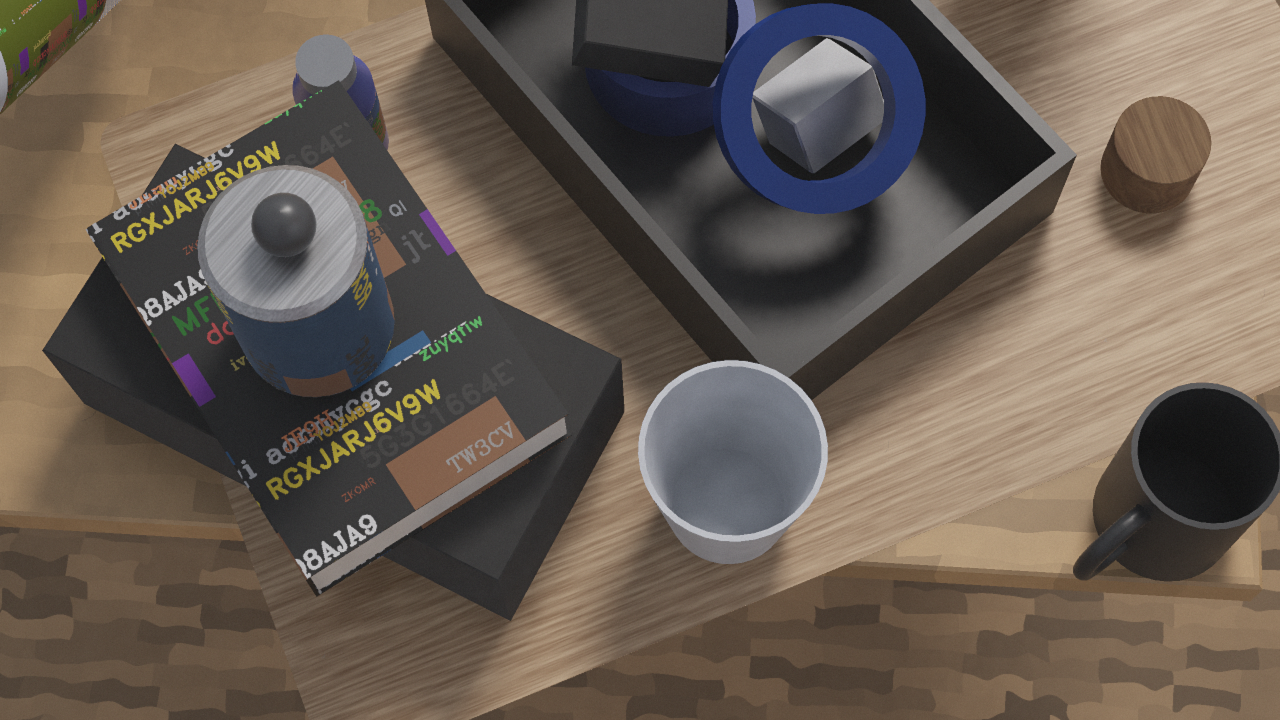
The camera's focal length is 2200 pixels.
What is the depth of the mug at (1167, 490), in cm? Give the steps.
True size ≈ 7.1 cm
Opposite edges: (1114, 456), (1239, 536)
Size in the image = √((1239 − 1114)² + (536 − 456)²) = 148 px
Depth = focal length × true size / size in the image = 2200 × 7.1 / 148 = 105.5 cm
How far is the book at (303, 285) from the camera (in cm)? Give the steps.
True size ≈ 21.4 cm
Opposite edges: (219, 151), (447, 513)
Size in the image = √((447 − 219)² + (513 − 151)²) = 428 px
Depth = focal length × true size / size in the image = 2200 × 21.4 / 428 = 110.0 cm
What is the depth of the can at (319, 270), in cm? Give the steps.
True size ≈ 7.1 cm
Opposite edges: (226, 317), (372, 244)
Size in the image = √((372 − 226)² + (317 − 244)²) = 163 px
Depth = focal length × true size / size in the image = 2200 × 7.1 / 163 = 95.8 cm
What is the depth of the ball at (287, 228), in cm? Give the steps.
True size ≈ 2.7 cm
Opposite edges: (260, 202), (306, 247)
Size in the image = √((306 − 260)² + (247 − 202)²) = 64 px
Depth = focal length × true size / size in the image = 2200 × 2.7 / 64 = 92.8 cm
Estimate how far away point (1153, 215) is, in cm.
120.5
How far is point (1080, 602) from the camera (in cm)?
176.0
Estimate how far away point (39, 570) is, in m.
1.780
